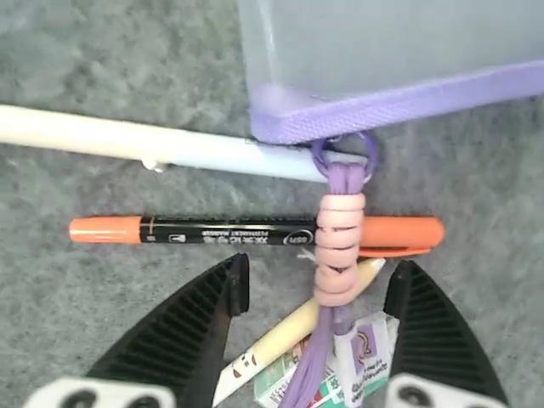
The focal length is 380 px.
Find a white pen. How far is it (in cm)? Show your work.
Position in the image: (159, 146)
Edges: (159, 170), (165, 127)
Size in pixels = sqrt((165 - 159)^2 + (170 - 127)^2) = 43 px
True size: about 1.5 cm
Distance = focal length * true size / size in pixels = 380 * 1.5 / 43 = 13.3 cm
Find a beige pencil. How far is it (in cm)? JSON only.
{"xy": [301, 322], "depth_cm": 15.8}
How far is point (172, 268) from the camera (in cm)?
15.5
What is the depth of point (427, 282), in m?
0.115
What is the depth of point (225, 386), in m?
0.166
